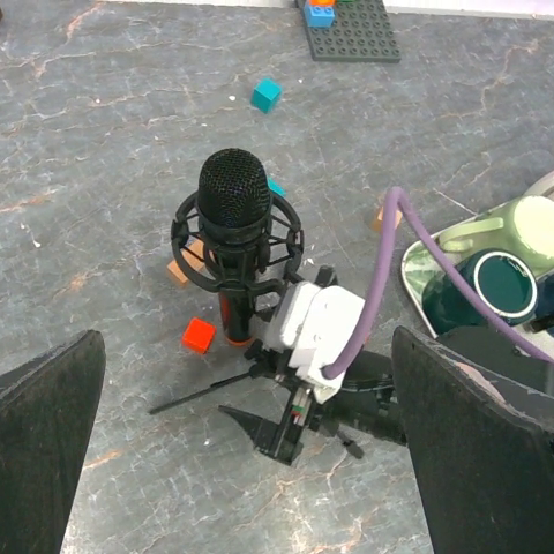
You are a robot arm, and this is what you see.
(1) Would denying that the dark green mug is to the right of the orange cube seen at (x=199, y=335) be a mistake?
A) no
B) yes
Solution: B
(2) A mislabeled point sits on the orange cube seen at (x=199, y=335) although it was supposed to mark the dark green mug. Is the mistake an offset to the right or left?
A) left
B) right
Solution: A
